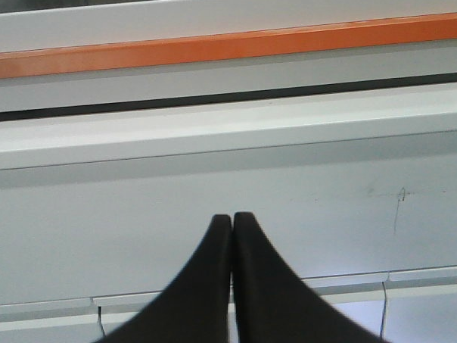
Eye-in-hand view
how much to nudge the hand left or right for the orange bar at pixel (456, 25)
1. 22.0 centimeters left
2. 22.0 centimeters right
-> 2
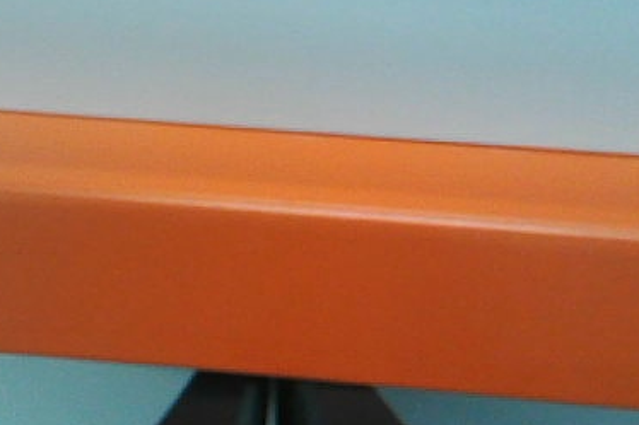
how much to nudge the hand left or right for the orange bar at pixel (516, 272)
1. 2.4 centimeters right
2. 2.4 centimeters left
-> 1
